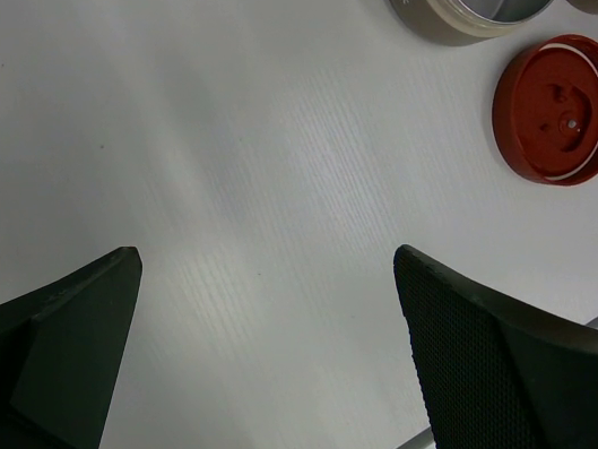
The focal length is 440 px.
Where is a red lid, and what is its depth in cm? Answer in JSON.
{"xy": [554, 123], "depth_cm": 35.4}
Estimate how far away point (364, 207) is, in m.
0.318
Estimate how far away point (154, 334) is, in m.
0.285
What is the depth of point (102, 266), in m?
0.123
